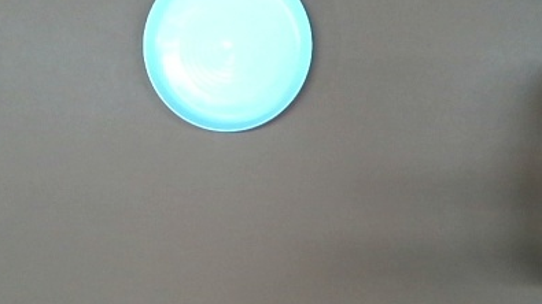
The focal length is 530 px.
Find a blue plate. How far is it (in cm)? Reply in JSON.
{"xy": [227, 33], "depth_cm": 59.0}
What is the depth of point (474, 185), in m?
0.607
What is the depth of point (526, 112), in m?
0.594
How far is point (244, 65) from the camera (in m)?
0.594
